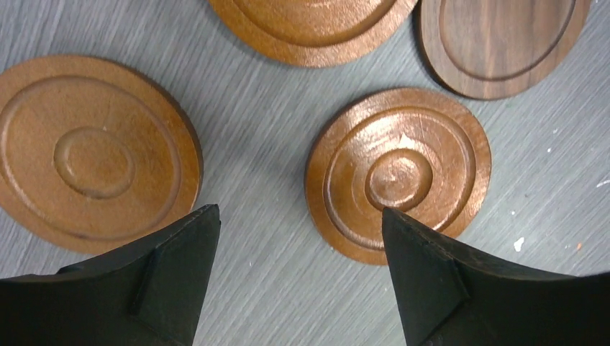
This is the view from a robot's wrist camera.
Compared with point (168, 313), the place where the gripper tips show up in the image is higher.
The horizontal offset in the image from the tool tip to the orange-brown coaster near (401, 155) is 5.7 cm to the right.
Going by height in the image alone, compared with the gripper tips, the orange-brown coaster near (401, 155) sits higher.
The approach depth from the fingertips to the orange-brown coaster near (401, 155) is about 3.9 cm.
